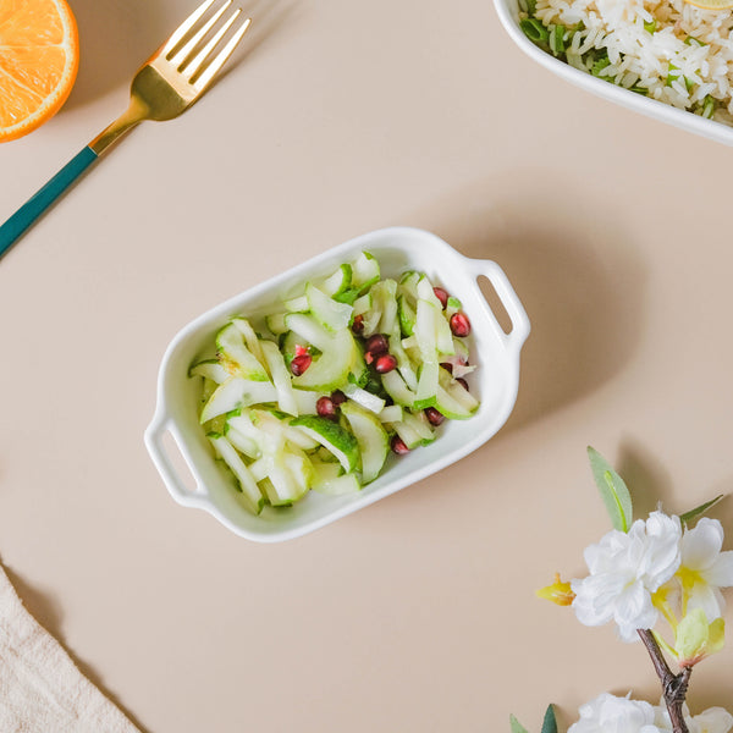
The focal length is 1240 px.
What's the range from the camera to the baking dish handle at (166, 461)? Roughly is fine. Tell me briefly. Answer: Somewhere near 53 centimeters.
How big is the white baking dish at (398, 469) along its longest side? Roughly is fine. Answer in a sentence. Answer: I make the white baking dish at (398, 469) about 17 centimeters.
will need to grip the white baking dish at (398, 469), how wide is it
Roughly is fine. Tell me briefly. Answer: Looks like 11 centimeters.
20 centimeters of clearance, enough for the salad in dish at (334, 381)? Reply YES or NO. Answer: YES.
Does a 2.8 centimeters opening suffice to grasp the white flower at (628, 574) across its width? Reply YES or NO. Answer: NO.
